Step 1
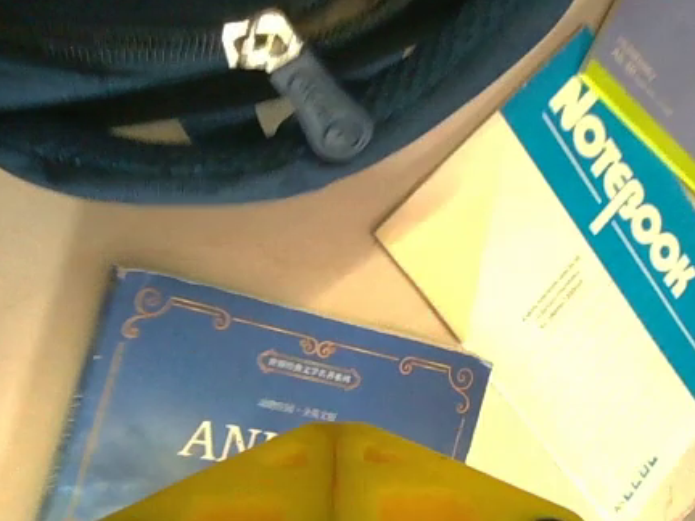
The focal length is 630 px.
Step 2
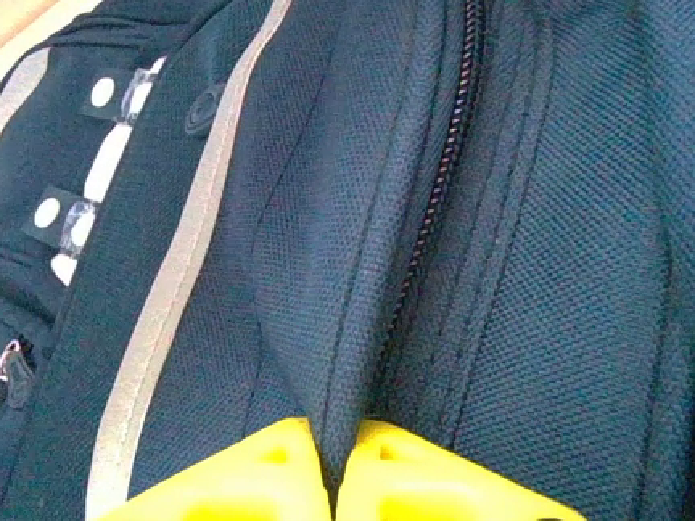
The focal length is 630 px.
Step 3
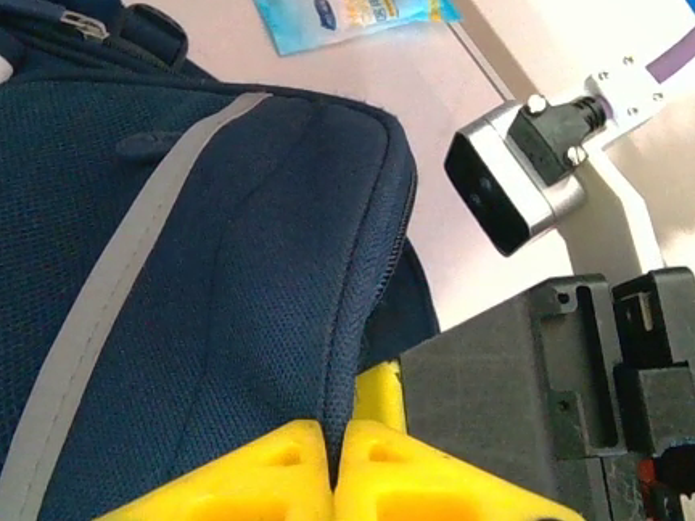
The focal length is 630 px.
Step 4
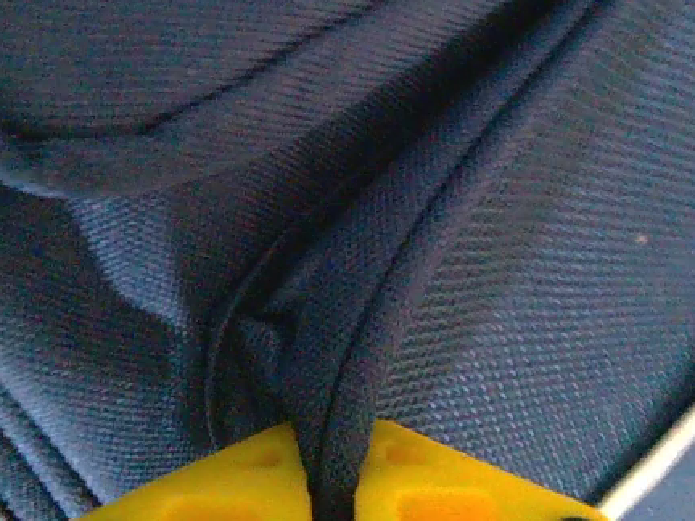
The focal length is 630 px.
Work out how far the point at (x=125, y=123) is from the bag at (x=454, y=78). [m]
0.052 m
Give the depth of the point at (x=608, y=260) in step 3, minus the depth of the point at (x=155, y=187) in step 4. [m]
0.106 m
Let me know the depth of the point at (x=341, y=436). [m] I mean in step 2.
0.083 m
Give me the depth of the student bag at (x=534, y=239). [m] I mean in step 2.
0.099 m
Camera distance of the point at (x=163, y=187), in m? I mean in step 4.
0.079 m
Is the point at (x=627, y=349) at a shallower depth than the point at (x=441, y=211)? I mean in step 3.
yes
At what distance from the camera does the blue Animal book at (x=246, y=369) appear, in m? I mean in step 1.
0.224 m
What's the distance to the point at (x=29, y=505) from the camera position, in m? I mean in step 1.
0.211 m
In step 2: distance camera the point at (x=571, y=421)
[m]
0.090 m
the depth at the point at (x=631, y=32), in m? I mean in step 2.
0.107 m
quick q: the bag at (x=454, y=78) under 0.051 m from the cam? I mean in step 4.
no
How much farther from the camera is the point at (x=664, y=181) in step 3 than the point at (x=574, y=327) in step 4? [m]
0.467 m
